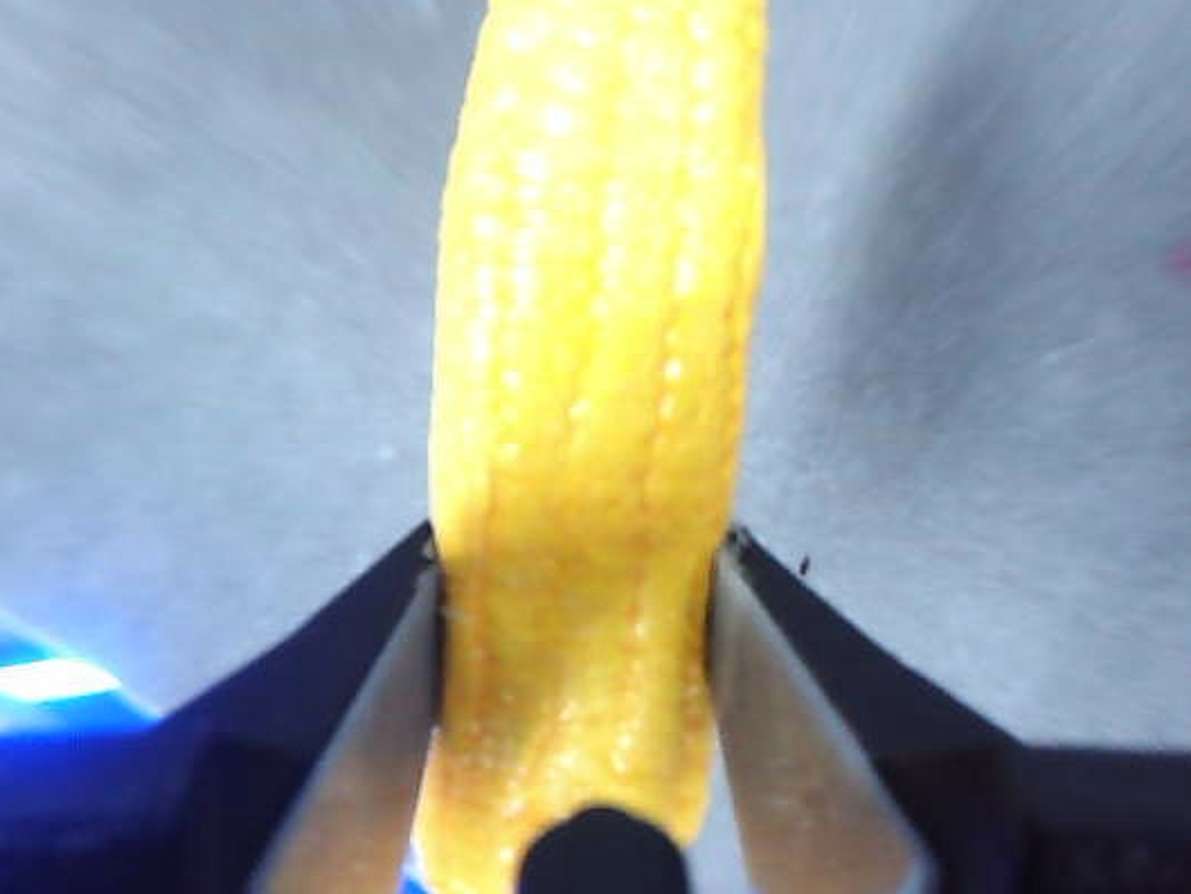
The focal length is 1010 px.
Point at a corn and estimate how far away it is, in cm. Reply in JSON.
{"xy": [595, 329], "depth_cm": 11.1}
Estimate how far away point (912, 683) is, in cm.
8.9
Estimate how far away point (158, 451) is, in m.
0.305
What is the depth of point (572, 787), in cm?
11.7
